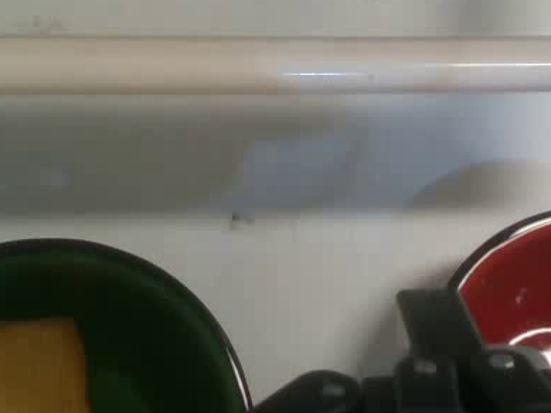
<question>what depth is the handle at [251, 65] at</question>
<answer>0.259 m</answer>
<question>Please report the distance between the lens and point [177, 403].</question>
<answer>0.357 m</answer>
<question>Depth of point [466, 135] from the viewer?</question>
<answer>0.416 m</answer>
